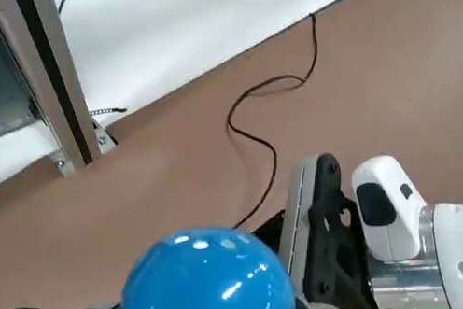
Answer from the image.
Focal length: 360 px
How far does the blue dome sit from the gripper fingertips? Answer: 5.6 cm.
